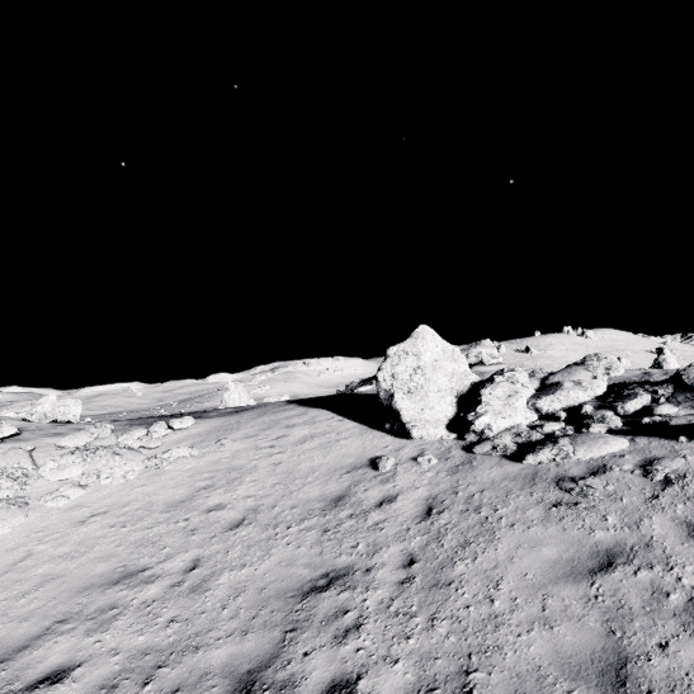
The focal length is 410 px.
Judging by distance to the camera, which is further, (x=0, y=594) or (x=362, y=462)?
(x=362, y=462)

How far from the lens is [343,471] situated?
34.2 feet

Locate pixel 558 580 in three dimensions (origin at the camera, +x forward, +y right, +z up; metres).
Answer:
(5.45, 2.92, -3.23)

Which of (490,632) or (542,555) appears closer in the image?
(490,632)

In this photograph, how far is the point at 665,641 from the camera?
14.1 ft

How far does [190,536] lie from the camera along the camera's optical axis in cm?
866

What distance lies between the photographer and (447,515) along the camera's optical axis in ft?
25.0

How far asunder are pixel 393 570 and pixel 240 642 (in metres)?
2.48

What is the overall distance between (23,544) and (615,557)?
11798 mm

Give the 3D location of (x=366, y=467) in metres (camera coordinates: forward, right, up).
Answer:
(10.38, 0.50, -3.16)

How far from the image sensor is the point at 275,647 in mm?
5448

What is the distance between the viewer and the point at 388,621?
5.52 metres

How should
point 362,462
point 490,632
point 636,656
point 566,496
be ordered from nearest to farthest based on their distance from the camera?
1. point 636,656
2. point 490,632
3. point 566,496
4. point 362,462

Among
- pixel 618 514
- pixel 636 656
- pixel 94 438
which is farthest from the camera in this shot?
pixel 94 438

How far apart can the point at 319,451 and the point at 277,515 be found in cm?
325

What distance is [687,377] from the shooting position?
9423 millimetres

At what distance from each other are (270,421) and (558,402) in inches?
390

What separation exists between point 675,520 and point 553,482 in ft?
6.56

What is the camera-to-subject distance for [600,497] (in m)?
6.85

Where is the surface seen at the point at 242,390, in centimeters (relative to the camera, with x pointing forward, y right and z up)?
(3687, -938, -409)

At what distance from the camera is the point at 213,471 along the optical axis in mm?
11719

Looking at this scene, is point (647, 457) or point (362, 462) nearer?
point (647, 457)

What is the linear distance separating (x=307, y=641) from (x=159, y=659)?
215 centimetres
